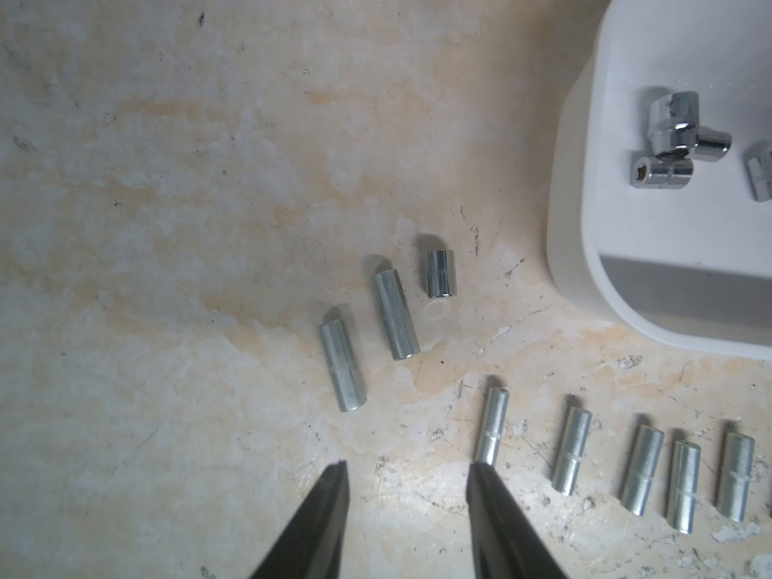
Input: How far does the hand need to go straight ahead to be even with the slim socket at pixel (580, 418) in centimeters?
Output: Ignoring sideways offset, the slim socket at pixel (580, 418) is ahead of the fingertips along the gripper's axis by 8 centimetres.
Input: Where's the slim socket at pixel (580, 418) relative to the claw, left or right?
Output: From the hand's current position, the slim socket at pixel (580, 418) is to the right.
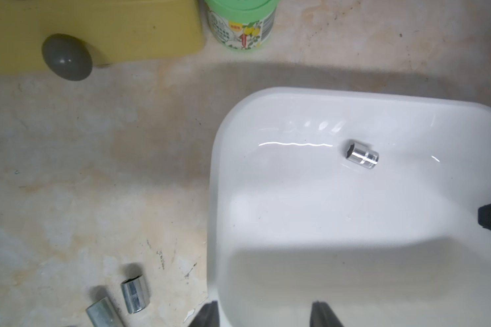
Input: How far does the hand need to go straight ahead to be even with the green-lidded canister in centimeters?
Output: Ignoring sideways offset, the green-lidded canister is ahead of the fingertips along the gripper's axis by 14 centimetres.
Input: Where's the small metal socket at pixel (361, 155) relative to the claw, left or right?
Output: From the hand's current position, the small metal socket at pixel (361, 155) is to the right.
